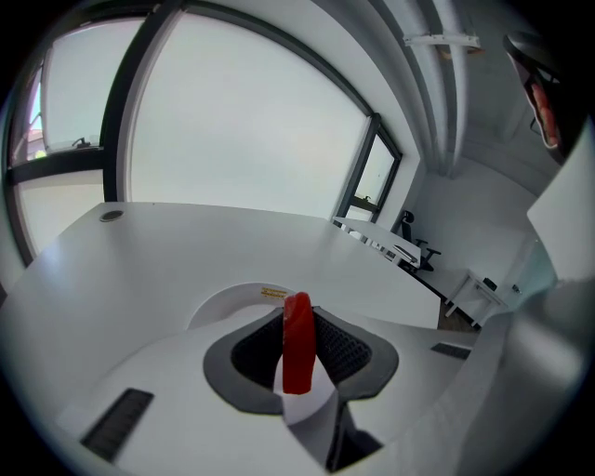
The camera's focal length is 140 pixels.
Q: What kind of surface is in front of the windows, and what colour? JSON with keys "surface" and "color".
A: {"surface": "table", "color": "white"}
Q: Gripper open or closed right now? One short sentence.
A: The gripper is closed on a red object.
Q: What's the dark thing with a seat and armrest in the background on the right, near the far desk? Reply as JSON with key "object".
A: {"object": "office chair"}
Q: how far away is the point near [298, 341] from the camera in this shot
Answer in a sentence.
A: The point near [298, 341] has a depth from the camera of 8 cm.
